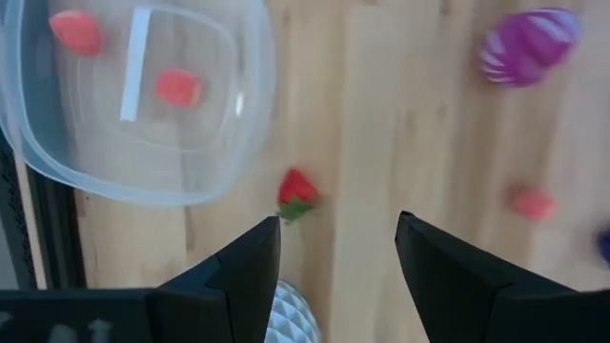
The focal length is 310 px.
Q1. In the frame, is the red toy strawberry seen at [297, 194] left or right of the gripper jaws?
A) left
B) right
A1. A

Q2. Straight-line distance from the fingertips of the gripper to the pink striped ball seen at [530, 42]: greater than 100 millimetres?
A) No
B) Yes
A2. B

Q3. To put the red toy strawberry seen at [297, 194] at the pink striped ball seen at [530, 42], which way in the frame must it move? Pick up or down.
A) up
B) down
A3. A

